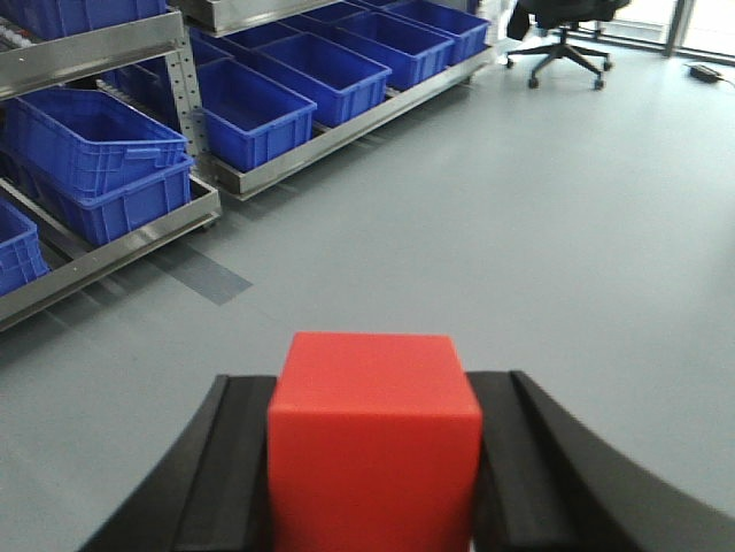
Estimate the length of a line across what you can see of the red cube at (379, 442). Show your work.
Physical size ≈ 3.3 cm
Endpoints: (268, 442), (479, 442)
Apparent size = 479 - 268 = 211 px
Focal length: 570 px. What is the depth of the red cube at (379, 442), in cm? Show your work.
Depth = focal length · physical size / apparent size = 570 · 3.3 / 211 = 8.9 cm
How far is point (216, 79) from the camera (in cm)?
222.5
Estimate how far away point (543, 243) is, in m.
1.918
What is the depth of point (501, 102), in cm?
289.5
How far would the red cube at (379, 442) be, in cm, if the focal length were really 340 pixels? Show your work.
Depth = focal length · physical size / apparent size = 340 · 3.3 / 211 = 5.3 cm
